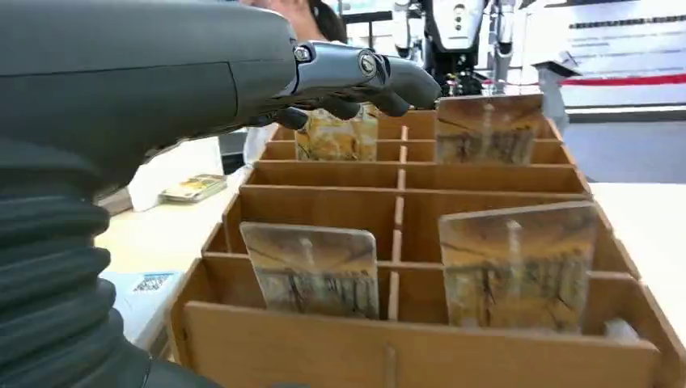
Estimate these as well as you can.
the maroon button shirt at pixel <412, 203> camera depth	not found
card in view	true
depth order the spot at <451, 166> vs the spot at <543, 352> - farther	the spot at <451, 166>
